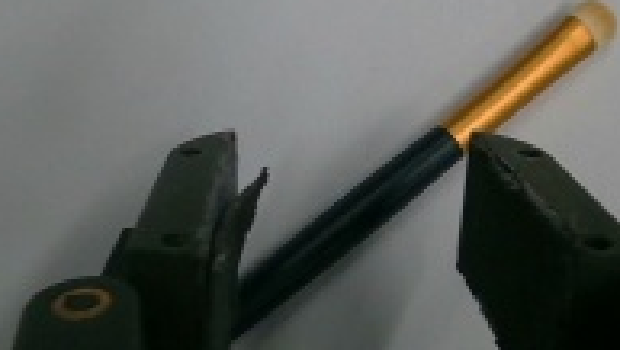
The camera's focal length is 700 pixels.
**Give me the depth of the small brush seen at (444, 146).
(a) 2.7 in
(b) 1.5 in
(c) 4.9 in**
c

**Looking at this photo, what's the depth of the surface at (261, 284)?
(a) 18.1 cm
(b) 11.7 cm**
b

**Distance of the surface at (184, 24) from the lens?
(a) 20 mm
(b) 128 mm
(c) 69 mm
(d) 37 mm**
b

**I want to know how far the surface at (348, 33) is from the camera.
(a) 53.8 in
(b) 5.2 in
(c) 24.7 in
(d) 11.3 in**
b

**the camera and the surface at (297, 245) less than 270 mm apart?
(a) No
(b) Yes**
b

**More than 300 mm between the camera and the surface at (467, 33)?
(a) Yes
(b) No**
b

